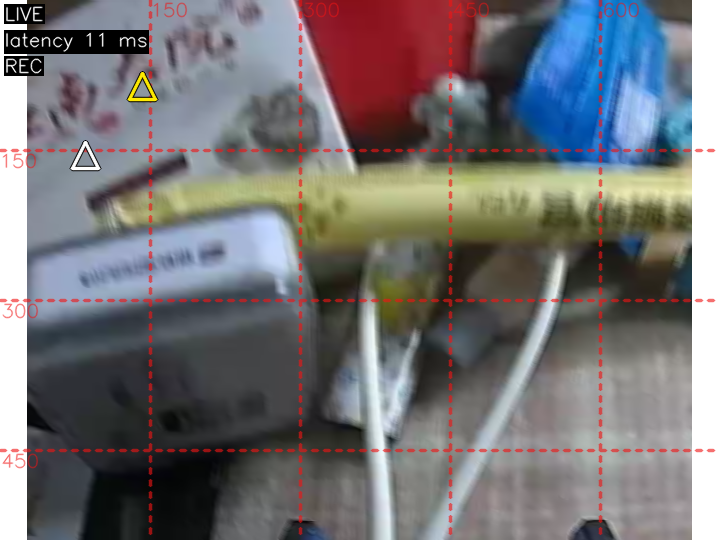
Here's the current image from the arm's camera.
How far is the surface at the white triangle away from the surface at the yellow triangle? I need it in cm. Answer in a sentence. In the real scene, the surface at the white triangle and the surface at the yellow triangle are separated by 2.6 cm, point to point.
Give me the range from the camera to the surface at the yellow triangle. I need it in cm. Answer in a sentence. The camera is separated from the surface at the yellow triangle by 17.5 cm.
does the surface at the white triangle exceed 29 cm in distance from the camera no
